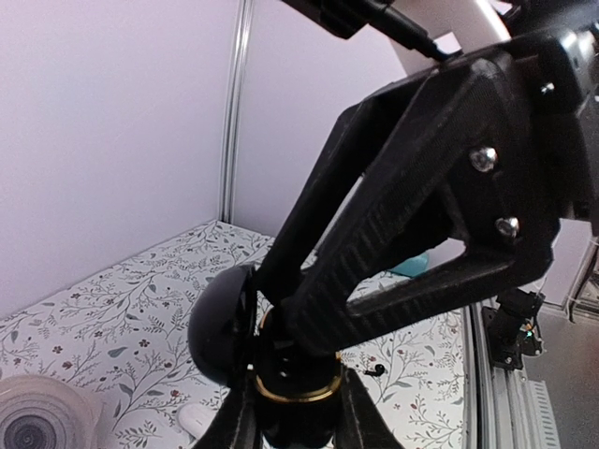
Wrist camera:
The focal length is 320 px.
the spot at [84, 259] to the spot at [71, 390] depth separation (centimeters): 25.6
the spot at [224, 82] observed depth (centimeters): 80.5
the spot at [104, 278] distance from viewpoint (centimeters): 55.8
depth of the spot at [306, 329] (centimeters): 7.2
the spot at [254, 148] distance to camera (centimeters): 87.9
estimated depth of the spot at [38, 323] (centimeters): 39.4
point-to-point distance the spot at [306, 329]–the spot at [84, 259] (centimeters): 63.7
